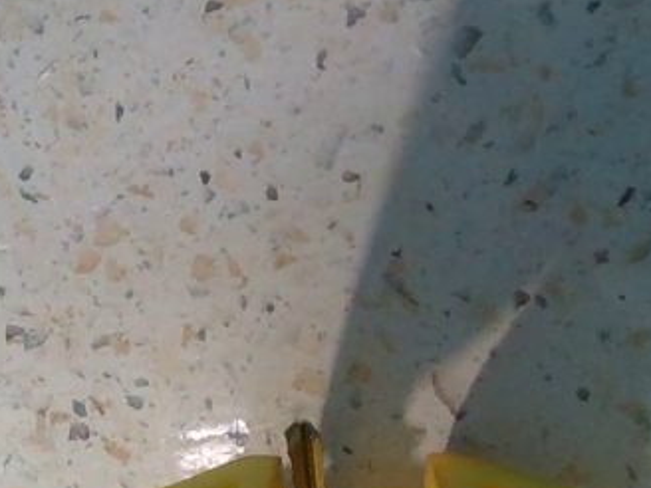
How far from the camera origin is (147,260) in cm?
9.8

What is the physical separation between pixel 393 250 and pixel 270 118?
0.068 ft

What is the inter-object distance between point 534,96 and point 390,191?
1.9cm

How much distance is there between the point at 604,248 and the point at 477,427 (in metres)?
0.026

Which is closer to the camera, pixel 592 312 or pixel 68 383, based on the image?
pixel 592 312

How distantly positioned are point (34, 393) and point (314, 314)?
1.67 inches

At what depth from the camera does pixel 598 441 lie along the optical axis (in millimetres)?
87

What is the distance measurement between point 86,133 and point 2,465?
0.165 feet

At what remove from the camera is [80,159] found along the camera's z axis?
0.097 metres

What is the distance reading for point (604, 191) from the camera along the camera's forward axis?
8.1cm

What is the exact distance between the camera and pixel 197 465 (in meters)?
0.103

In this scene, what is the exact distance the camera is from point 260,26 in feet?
0.285

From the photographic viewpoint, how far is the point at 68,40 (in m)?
0.094

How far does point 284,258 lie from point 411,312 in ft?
0.053

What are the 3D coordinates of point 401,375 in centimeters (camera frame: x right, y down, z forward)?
(0.9, 1.5, 9.2)

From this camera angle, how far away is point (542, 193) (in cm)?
8.3

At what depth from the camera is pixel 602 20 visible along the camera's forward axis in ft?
0.253

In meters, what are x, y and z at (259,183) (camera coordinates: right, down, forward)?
(-0.008, -0.007, 0.091)

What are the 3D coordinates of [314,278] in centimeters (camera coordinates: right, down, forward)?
(-0.1, 0.4, 9.2)
